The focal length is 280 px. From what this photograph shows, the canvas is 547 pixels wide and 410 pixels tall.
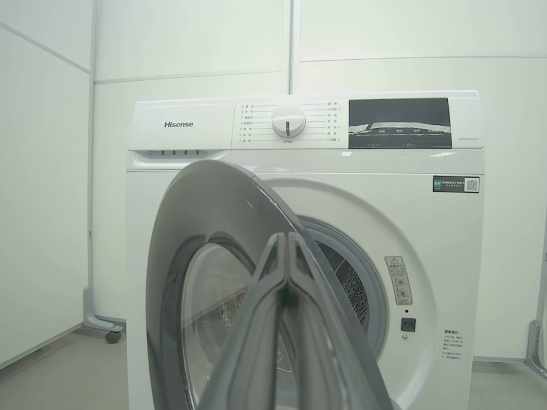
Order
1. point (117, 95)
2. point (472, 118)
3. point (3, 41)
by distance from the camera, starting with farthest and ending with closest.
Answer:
1. point (117, 95)
2. point (3, 41)
3. point (472, 118)

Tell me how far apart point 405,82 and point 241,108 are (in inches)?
32.03

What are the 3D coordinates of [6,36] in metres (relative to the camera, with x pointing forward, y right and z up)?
(0.864, -0.856, 0.541)

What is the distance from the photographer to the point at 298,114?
424mm

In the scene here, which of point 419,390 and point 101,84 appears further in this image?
point 101,84

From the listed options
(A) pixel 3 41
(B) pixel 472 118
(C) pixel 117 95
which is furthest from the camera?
(C) pixel 117 95

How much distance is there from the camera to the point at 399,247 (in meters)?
0.430

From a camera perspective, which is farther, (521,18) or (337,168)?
(521,18)

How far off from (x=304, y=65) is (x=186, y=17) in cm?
51.6

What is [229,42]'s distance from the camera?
107.3 cm

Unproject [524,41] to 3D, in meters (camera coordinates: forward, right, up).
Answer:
(0.902, 0.882, 0.577)

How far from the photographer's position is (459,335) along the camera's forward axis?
40.8 cm

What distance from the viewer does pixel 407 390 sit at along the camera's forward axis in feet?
1.428

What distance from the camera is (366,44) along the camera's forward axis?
0.987 meters

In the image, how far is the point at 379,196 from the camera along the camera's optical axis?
16.42 inches

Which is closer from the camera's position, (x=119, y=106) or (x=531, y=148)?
(x=531, y=148)

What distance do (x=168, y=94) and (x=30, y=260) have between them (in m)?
0.800

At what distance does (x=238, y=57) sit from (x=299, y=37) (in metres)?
0.245

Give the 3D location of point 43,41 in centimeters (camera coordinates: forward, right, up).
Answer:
(97.7, -82.5, 58.6)

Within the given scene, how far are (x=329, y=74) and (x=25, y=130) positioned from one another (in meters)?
1.093

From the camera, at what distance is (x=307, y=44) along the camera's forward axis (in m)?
1.020

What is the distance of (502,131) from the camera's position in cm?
95.0

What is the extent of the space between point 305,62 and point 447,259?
886 millimetres
